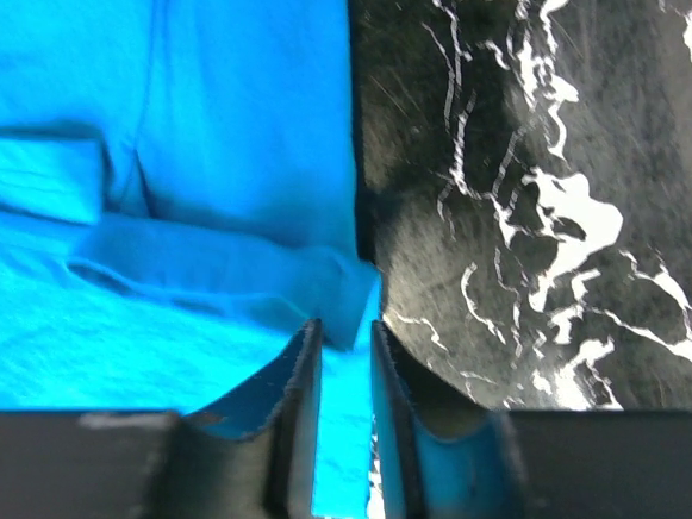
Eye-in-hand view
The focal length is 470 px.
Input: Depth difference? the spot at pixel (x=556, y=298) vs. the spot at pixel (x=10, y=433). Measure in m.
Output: Around 0.150 metres
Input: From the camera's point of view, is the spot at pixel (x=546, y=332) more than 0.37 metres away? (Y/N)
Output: N
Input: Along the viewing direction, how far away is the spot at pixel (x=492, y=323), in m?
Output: Around 0.194 metres
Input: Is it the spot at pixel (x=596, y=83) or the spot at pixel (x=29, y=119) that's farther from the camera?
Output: The spot at pixel (x=29, y=119)
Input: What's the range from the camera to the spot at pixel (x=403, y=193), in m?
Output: Around 0.174 metres
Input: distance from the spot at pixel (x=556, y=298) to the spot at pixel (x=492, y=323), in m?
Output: Around 0.027 metres
